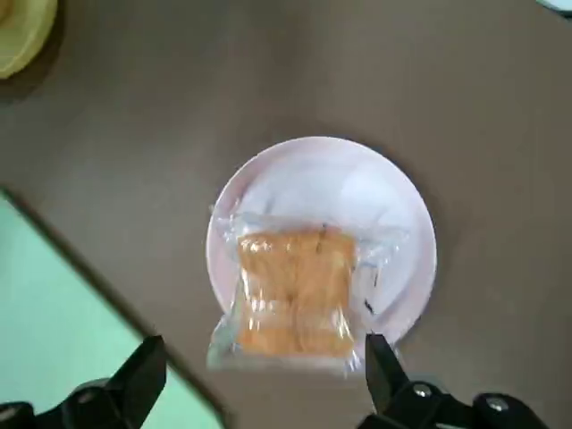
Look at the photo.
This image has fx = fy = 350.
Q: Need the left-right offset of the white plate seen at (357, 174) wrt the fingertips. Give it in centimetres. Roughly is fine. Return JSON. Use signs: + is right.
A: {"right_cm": 7}
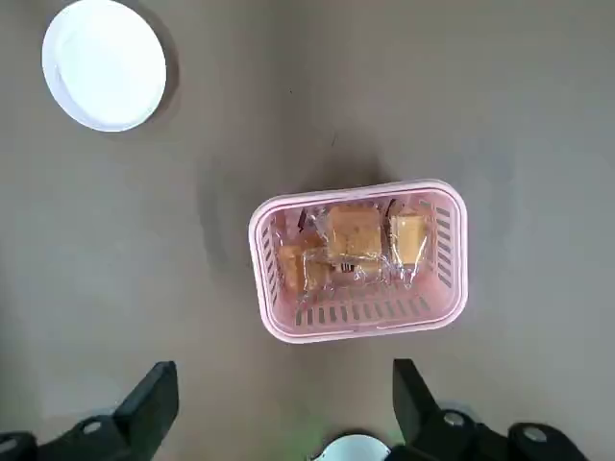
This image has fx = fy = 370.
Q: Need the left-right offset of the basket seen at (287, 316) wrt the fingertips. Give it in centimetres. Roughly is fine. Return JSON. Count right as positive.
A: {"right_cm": -2}
